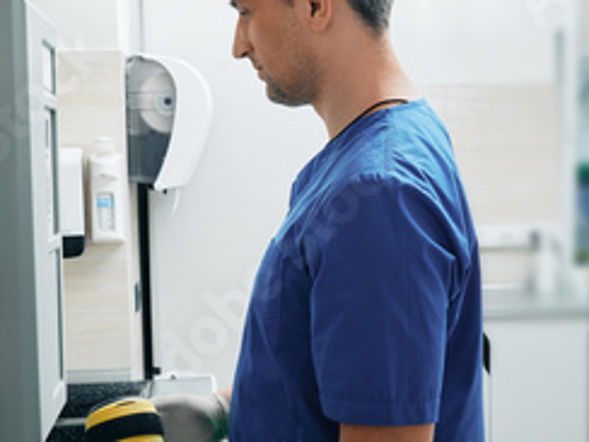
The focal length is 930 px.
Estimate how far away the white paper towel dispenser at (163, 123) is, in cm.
198.4
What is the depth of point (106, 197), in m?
1.936
